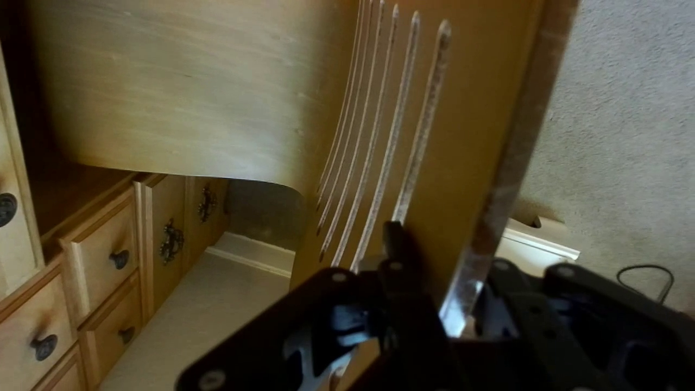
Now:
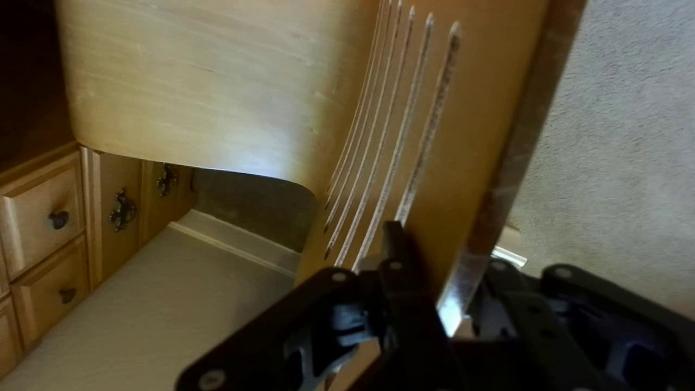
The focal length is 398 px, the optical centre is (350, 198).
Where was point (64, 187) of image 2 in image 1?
[122, 225]
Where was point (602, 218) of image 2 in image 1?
[650, 202]
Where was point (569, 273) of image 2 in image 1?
on the gripper
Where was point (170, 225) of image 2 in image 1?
[207, 250]
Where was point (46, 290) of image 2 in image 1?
[107, 331]
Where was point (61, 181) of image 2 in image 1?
[119, 219]
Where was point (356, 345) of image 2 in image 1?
on the gripper
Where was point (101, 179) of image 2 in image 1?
[152, 212]
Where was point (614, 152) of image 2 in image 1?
[660, 136]
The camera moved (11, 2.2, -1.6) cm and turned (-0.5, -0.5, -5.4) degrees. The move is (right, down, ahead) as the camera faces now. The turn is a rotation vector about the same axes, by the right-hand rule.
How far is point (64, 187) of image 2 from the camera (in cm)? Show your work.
Same point in image 1: (122, 225)
Lens distortion: small
Corrected for the turn = (122, 225) rotated by (0.5, 0.5, 5.4) degrees = (125, 200)
Disparity in x = 125 - 64 = 61 px
Pixels from centre = 125 - 350 = -225 px
Depth = (focal length * move right - pixels from centre * move ahead) / disparity = (398 * 11 - (-225) * (-1.6)) / 61 = (4378 - 360) / 61 = 4018 / 61 = 65.9 cm
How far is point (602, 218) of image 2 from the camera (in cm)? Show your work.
Same point in image 1: (650, 202)
Lens distortion: small
Corrected for the turn = (650, 202) rotated by (0.5, 0.5, 5.4) degrees = (654, 227)
Disparity in x = 654 - 602 = 52 px
Pixels from centre = 654 - 350 = 304 px
Depth = (focal length * move right - pixels from centre * move ahead) / disparity = (398 * 11 - 304 * (-1.6)) / 52 = (4378 - (-486.4)) / 52 = 4864.4 / 52 = 93.5 cm
